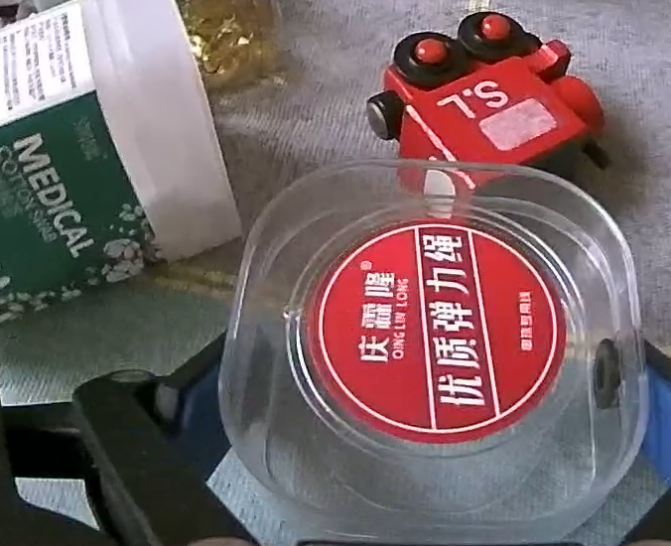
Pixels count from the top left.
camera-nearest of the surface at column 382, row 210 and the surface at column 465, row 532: the surface at column 465, row 532
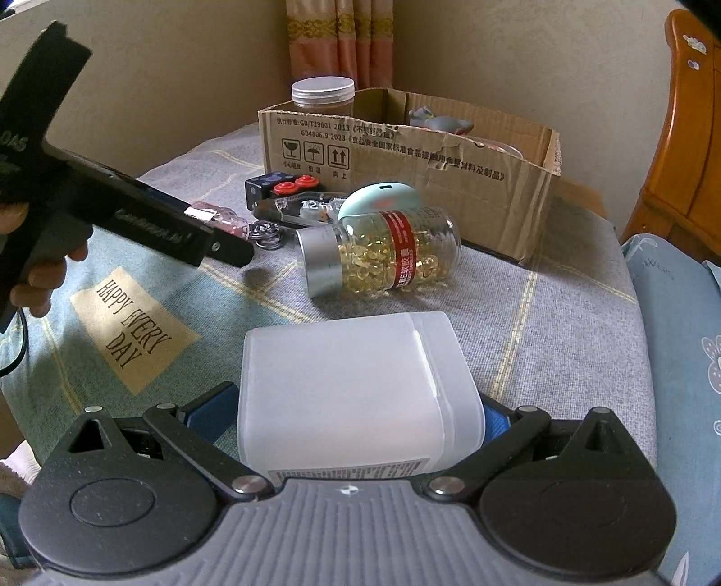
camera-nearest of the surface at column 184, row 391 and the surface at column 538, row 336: the surface at column 184, row 391
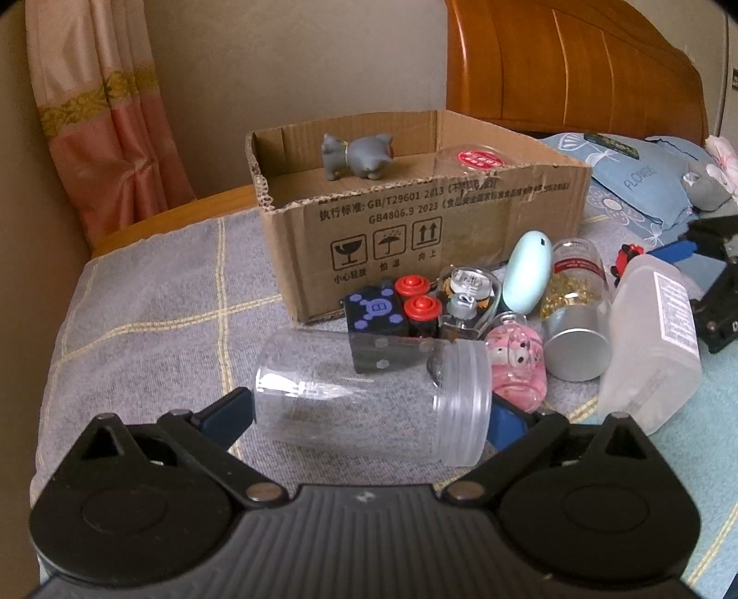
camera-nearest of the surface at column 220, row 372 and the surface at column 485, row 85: the surface at column 220, row 372
